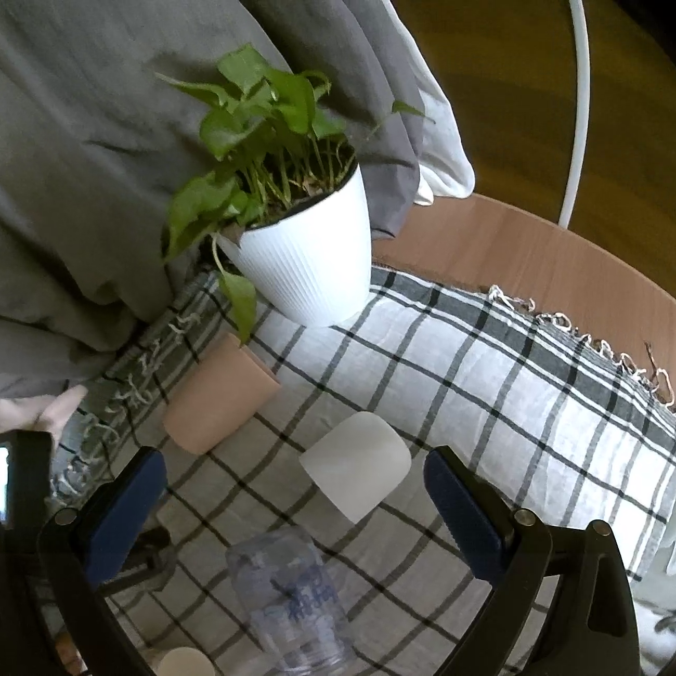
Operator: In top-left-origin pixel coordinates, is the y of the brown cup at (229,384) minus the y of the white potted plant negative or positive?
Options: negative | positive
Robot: positive
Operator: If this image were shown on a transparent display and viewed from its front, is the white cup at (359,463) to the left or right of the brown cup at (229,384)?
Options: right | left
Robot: right
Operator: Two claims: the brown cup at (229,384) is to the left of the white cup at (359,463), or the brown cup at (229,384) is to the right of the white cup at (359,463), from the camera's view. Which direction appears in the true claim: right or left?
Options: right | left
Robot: left
